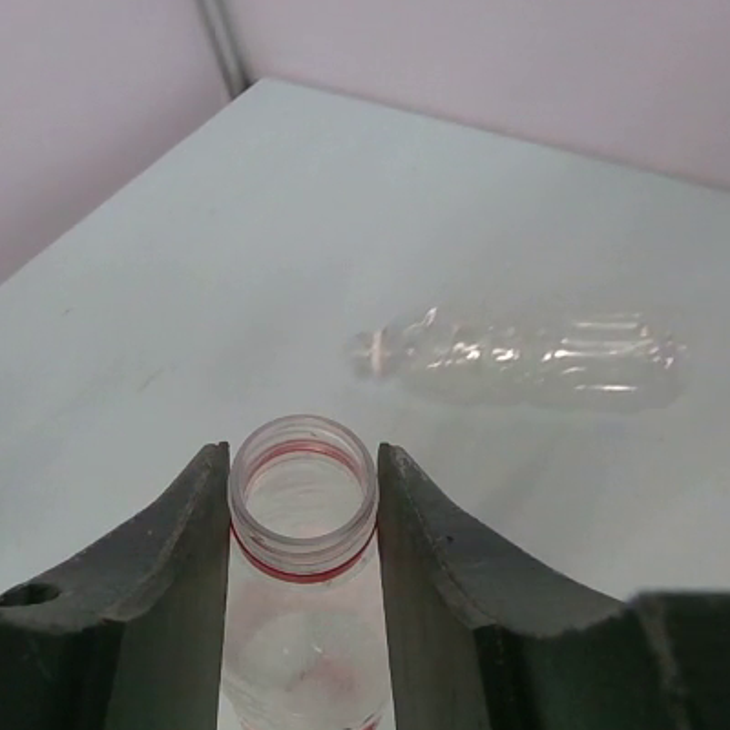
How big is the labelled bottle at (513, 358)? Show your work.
Actual span ≈ 22.5 cm
Edge pixels: (347, 354), (677, 363)
Apparent span = √((677 - 347)² + (363 - 354)²) = 330 px
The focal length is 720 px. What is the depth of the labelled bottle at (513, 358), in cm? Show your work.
Distance = focal length × actual span / apparent span = 720 × 22.5 / 330 = 49.1 cm
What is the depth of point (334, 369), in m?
0.531
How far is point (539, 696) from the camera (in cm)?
5.0
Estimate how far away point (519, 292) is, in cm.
53.5
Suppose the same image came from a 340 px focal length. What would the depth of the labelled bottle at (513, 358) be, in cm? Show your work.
Distance = focal length × actual span / apparent span = 340 × 22.5 / 330 = 23.2 cm
